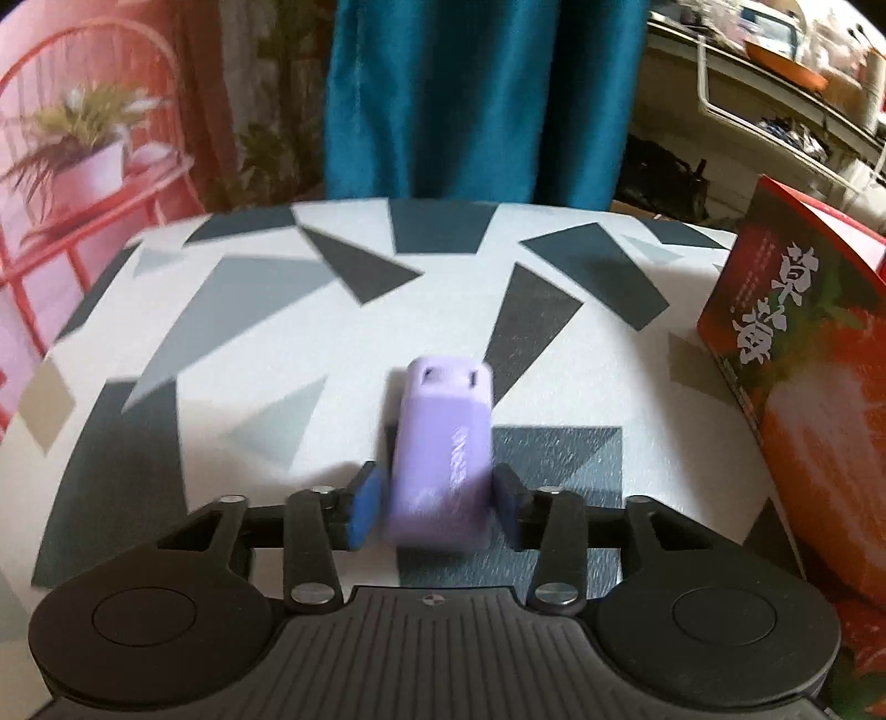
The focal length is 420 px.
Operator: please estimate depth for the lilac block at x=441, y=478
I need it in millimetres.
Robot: Approximately 148 mm
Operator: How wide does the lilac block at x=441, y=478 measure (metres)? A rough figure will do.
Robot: Approximately 0.04 m
